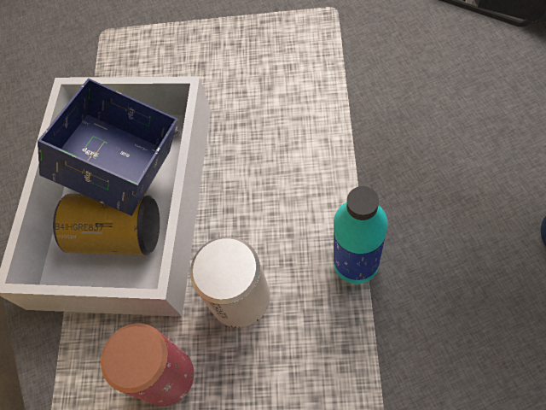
distance camera the bin at pixel (107,143)
(in centimetres) I'd say 69.3cm.
Give the 3D distance separating the can at pixel (147,366) and the bottle at pixel (359,236). (in centimetres) Estimated: 23.9cm.
Between the point at (159,177) and the bottle at pixel (359,236), what's closest to the camera? The bottle at pixel (359,236), by the look of it.
Quick one: depth of the can at pixel (147,366)? (in centimetres) 53.0cm.
Depth of the point at (396,9) from the viewer? (in centimetres) It's roughly 84.8cm from the lens.
does the camera sit more than 100cm from the point at (159,354) no
Does the point at (22,269) sit beyond the 40cm mark from the camera? yes
